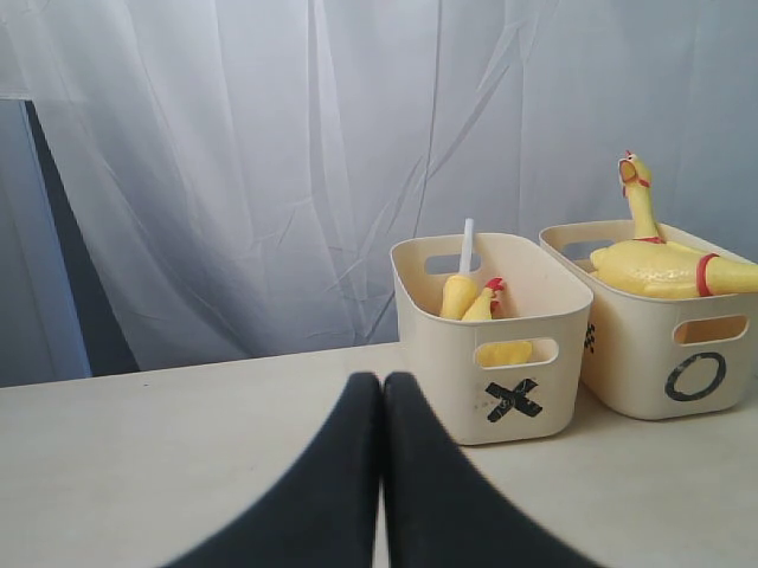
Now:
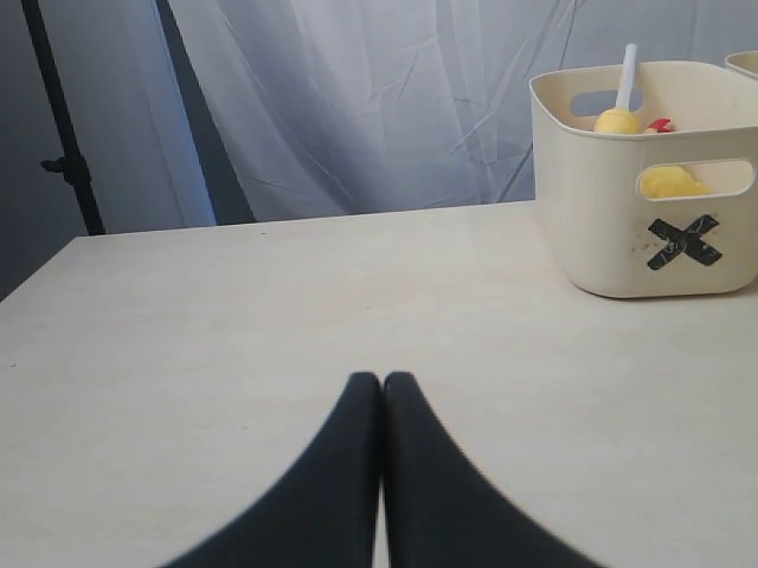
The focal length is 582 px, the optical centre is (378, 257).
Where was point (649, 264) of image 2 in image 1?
[489, 418]
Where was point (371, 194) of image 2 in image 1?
[252, 326]
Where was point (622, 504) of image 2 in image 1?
out of view
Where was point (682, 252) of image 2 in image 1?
[513, 407]
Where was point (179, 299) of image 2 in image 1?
[60, 468]
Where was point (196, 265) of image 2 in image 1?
[76, 426]
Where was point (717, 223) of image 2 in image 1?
[536, 384]
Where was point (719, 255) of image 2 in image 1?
[540, 408]
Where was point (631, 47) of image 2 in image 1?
[469, 221]
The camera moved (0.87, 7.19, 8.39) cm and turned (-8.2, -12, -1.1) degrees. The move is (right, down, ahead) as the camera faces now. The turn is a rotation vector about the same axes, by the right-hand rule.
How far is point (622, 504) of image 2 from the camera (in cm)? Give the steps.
In image 1: out of view, so can't triangulate
Depth ≈ 32.1 cm
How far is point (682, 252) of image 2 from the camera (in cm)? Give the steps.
In image 1: (513, 407)
Lens distortion: small
Without the rotation = (513, 407) rotated by (8.2, 12, 1.1) degrees = (642, 332)
Disparity in y = 332 - 252 = 80 px
Pixels from centre = 332 - 257 = 75 px
Depth = (focal length * move down - pixels from centre * move ahead) / disparity = (582 * 7.19 - 75 * 8.39) / 80 = (4184.58 - 629.25) / 80 = 3555.33 / 80 = 44.4 cm
